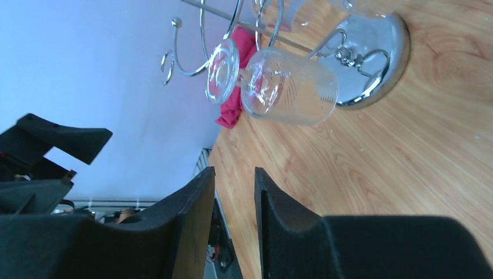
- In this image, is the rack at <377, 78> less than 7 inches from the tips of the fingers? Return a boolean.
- false
